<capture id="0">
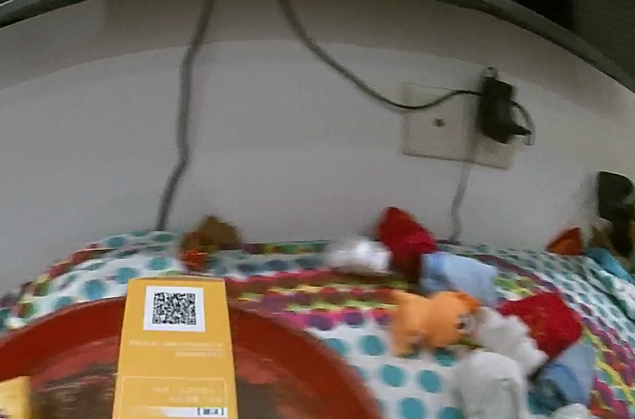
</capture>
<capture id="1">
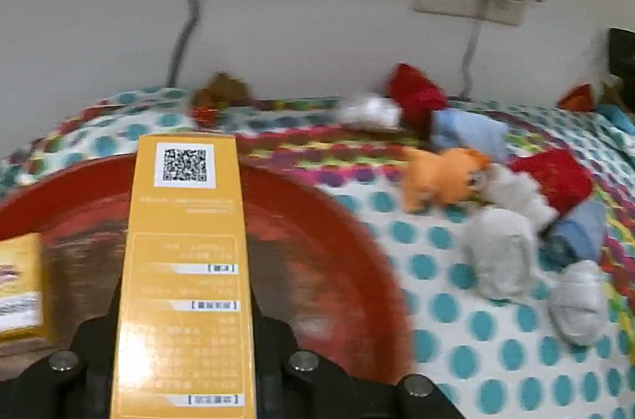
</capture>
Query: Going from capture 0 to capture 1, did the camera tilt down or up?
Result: down
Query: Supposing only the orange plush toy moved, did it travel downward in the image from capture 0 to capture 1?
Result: no
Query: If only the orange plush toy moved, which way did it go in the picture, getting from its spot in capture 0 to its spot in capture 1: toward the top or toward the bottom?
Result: toward the top
